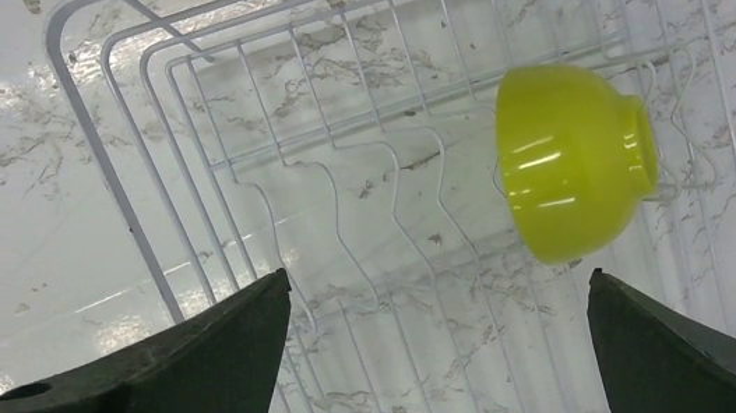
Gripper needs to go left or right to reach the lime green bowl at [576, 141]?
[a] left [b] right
[b] right
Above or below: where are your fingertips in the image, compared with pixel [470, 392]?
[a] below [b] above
[b] above
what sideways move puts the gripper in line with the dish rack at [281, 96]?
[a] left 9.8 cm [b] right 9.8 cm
[a] left 9.8 cm
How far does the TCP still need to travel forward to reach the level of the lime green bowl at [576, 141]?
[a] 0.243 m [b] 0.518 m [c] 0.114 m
[c] 0.114 m
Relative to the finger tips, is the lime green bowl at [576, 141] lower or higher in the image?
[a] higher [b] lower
[a] higher
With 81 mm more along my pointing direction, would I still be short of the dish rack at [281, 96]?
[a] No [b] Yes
[b] Yes
